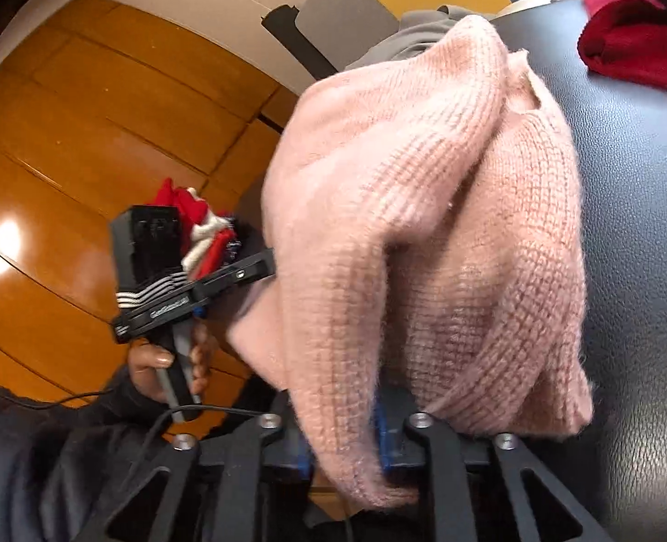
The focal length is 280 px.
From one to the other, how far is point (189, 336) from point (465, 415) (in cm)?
23.1

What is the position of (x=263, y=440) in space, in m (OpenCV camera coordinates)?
(-0.020, 0.048, 0.069)

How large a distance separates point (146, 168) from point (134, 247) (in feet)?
3.899

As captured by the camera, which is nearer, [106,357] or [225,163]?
[106,357]

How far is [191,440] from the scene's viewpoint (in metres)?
0.065

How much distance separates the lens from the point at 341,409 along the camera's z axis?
0.251 feet

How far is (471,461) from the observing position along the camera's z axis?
0.059 metres

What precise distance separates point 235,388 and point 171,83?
5.277 ft

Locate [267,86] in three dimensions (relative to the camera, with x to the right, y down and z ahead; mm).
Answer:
(-402, -1121, 1427)

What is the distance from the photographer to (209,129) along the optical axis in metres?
1.225

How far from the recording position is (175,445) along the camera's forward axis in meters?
0.061

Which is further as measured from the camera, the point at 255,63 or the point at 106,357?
the point at 255,63

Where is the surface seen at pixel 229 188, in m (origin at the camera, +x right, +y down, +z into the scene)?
(-0.507, -0.405, 1.288)

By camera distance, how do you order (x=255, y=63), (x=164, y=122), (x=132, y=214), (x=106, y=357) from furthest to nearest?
(x=255, y=63)
(x=164, y=122)
(x=106, y=357)
(x=132, y=214)

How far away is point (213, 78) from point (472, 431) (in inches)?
69.79

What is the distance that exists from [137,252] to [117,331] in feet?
0.236

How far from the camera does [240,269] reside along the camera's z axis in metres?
0.213

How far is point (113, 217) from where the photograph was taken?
94.8cm

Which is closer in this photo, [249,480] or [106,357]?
[249,480]

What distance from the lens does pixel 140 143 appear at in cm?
101.5

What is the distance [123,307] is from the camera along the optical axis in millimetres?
194

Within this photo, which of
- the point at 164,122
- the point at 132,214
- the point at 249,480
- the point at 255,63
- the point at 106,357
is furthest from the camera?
the point at 255,63

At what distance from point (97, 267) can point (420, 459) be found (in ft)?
4.334
